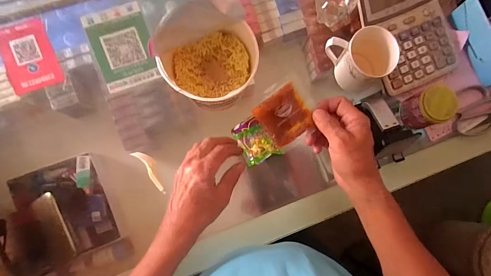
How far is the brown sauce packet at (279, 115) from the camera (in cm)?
40.8
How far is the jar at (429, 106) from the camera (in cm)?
50.8
